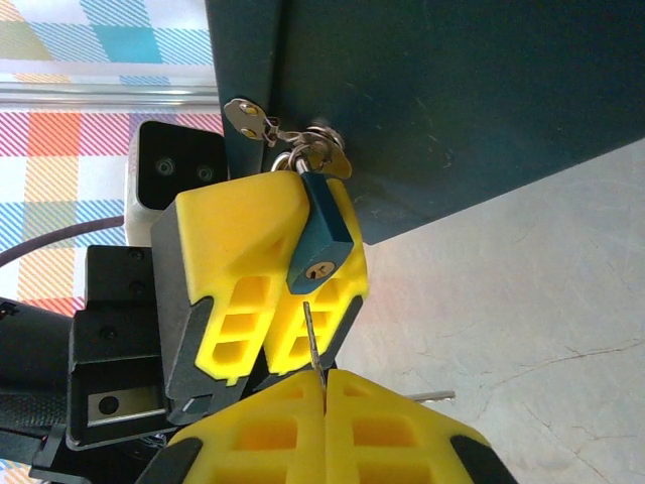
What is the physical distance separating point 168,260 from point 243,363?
1.47 inches

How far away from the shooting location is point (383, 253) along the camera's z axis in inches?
14.22

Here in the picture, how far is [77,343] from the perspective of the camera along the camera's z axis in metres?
0.127

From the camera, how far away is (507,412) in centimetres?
19.3

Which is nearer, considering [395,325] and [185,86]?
[395,325]

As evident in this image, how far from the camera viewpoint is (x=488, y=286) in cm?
20.5

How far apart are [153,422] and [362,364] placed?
1.117 feet

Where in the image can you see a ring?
(284, 160)

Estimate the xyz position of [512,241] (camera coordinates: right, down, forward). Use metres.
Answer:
(0.091, -0.001, 0.185)

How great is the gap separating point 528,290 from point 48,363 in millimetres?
220

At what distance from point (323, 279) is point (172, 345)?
4.5 cm

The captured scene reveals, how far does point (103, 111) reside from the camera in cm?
75.6

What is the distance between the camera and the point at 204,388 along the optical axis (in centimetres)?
11.6

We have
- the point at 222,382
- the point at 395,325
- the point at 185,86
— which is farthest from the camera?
the point at 185,86

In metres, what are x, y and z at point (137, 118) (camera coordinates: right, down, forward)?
(-0.351, -0.243, 0.767)

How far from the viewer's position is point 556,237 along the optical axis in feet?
0.518

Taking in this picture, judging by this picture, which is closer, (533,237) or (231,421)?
(231,421)

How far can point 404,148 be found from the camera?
91mm
